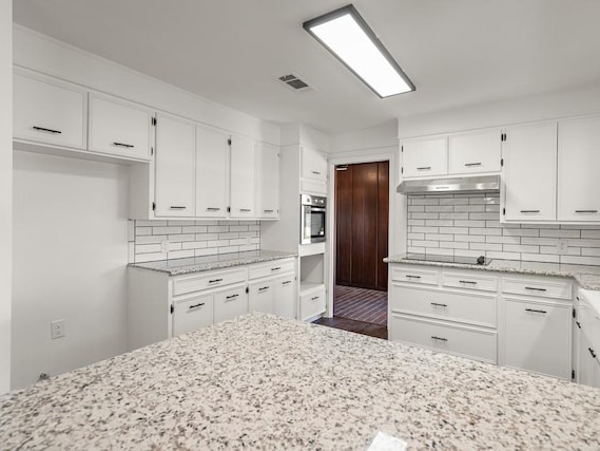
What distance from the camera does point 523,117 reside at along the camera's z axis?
2875mm

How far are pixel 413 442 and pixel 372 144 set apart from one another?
152 inches

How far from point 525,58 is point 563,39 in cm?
25

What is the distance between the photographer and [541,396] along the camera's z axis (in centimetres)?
72

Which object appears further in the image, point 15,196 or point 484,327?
point 484,327

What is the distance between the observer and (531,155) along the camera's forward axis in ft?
9.32

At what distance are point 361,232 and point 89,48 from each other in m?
4.81

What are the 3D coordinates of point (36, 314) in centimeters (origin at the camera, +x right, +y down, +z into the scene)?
(-184, 62, 241)

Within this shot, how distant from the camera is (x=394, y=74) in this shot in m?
2.46

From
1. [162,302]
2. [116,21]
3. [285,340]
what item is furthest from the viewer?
[162,302]

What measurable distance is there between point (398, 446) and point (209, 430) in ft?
1.14

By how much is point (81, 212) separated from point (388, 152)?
3.17 m

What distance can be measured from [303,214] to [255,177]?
2.32 feet

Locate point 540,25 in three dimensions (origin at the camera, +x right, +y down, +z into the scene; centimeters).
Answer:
(139, -115, 186)

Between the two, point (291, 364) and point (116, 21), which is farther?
point (116, 21)

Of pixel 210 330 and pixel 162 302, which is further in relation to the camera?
pixel 162 302

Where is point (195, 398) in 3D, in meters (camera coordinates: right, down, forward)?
(-0.23, 0.38, 0.74)

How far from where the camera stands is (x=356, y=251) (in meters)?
6.21

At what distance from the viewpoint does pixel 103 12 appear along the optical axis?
1900mm

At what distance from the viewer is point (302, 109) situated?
3.41m

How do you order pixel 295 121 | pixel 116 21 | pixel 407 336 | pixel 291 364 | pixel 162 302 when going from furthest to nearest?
pixel 295 121 → pixel 407 336 → pixel 162 302 → pixel 116 21 → pixel 291 364

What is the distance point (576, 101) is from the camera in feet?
8.76

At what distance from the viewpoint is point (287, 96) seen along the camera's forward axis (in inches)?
121
